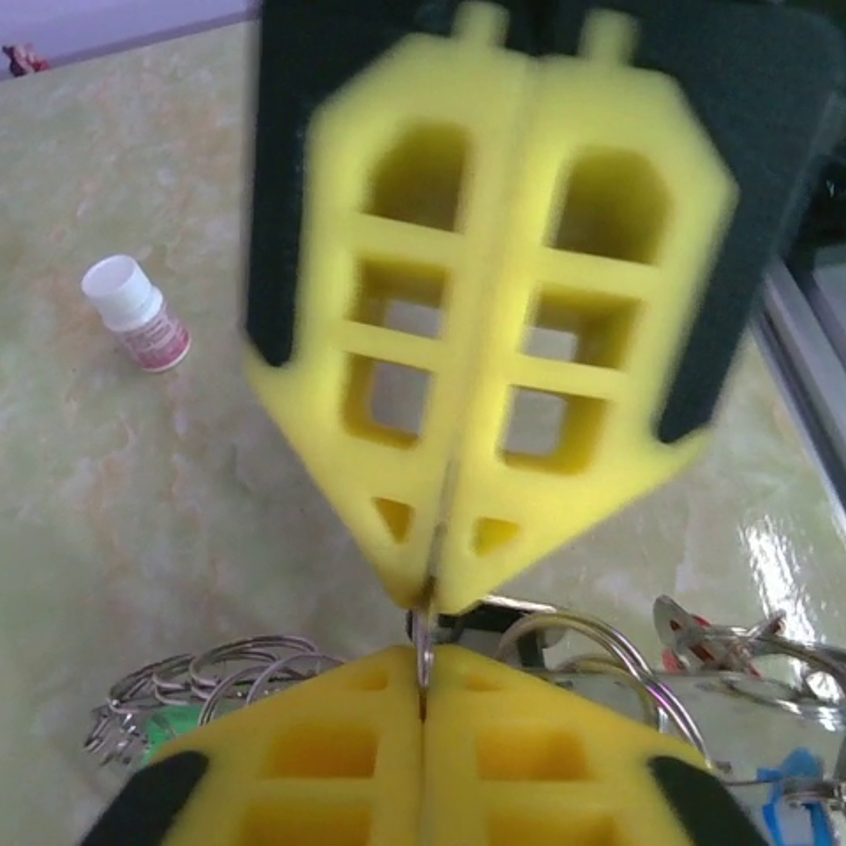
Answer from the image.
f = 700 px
- How much distance separates the camera from the small white-capped bottle? (in centimeters) No need to be exact.
- 30 centimeters.
- To grasp the small white-capped bottle, what opening width is needed? (in centimeters) No need to be exact.
- 3 centimeters.
- How long is the small white-capped bottle please? (in centimeters) No need to be exact.
- 6 centimeters.
